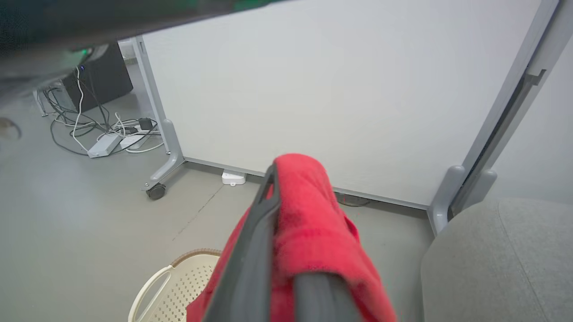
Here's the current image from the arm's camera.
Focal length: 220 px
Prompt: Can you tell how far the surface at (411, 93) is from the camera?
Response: About 20.2 inches.

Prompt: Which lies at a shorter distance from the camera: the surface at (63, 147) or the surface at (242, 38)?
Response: The surface at (242, 38).

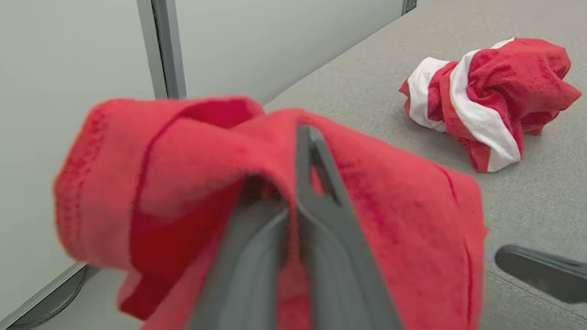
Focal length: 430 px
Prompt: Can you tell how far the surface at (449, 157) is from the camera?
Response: About 18.8 inches.

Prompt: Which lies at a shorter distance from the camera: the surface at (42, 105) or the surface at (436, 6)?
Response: The surface at (42, 105).

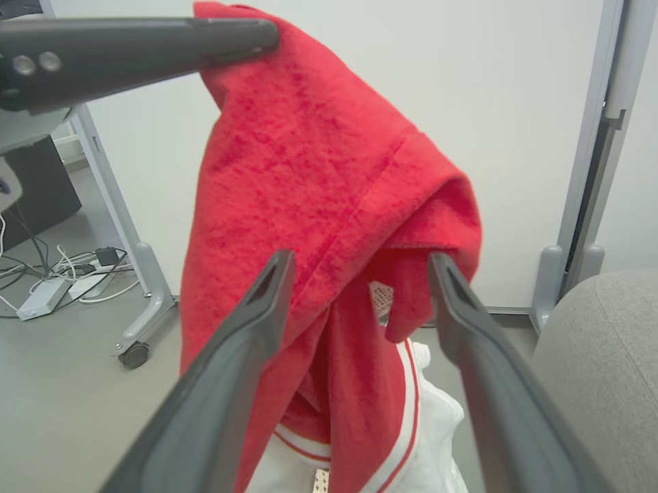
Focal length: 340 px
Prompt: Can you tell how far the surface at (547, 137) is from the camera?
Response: About 21.1 inches.

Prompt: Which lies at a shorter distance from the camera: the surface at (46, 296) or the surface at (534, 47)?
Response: The surface at (534, 47).

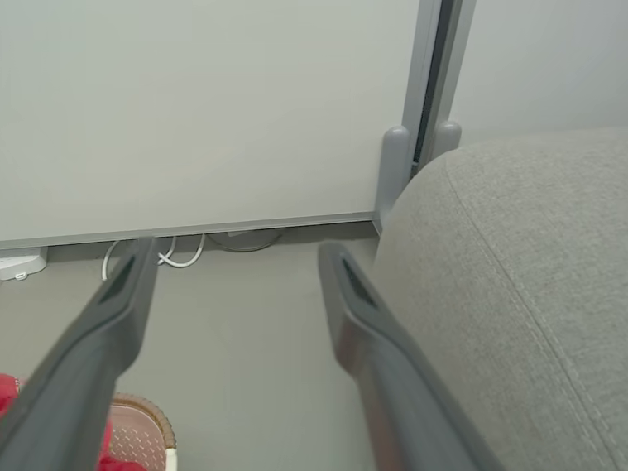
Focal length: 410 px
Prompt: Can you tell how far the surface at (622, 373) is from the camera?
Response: About 8.2 inches.

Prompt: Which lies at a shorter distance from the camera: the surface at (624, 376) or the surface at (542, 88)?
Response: The surface at (624, 376).

